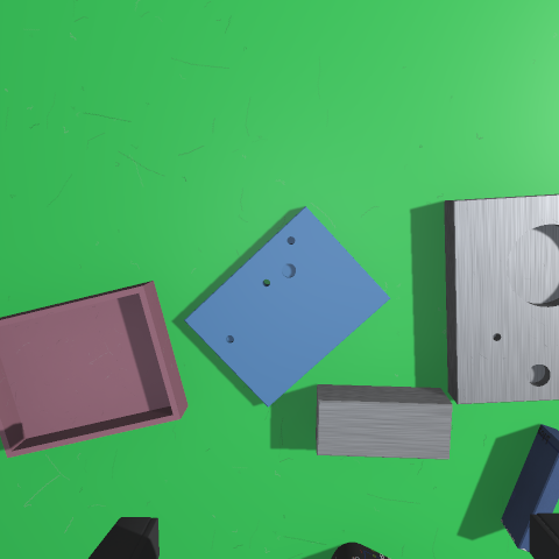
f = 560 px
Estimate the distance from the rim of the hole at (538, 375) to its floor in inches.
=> 0.3 inches
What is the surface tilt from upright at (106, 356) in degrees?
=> 90°
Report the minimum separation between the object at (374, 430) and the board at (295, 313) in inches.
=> 0.5 inches
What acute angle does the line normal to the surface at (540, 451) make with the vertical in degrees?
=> 90°
